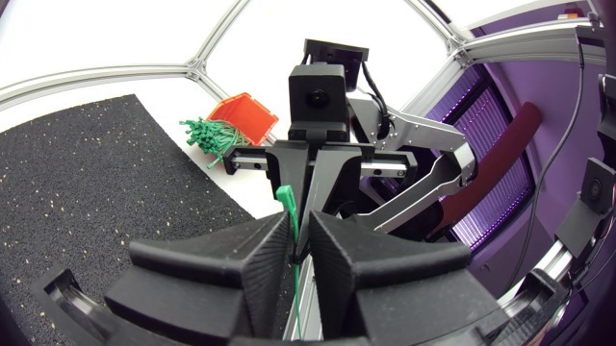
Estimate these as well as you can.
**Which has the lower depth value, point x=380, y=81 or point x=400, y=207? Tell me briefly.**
Point x=400, y=207, by the look of it.

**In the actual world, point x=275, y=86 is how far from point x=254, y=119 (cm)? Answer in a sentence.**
That's roughly 16.9 cm.

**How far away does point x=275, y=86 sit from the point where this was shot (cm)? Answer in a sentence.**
It's roughly 75.2 cm from the lens.

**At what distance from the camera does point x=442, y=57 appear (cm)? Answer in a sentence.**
It's 59.9 cm away.

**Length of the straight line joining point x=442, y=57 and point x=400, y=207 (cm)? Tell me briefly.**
Roughly 60.0 cm.

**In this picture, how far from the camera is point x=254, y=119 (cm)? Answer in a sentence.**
It's roughly 67.1 cm from the lens.

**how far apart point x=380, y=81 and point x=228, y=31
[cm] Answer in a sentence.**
My estimate is 59.5 cm.

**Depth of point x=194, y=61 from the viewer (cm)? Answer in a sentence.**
Point x=194, y=61 sits about 72.4 cm away.

